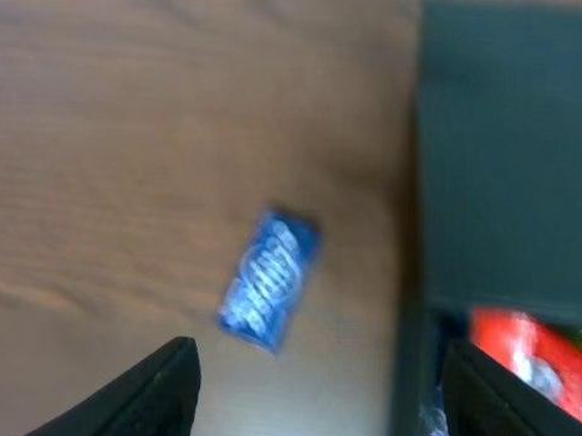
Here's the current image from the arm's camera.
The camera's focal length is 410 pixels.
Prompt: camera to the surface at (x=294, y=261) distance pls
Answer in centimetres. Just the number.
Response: 24.6

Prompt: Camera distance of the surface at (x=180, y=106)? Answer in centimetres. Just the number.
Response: 30.9

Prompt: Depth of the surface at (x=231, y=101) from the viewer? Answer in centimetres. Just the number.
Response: 30.6

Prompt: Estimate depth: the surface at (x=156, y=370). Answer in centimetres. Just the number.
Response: 7.6

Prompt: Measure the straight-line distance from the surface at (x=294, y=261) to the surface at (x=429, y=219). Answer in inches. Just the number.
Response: 3.3

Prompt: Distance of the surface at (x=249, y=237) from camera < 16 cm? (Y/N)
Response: N

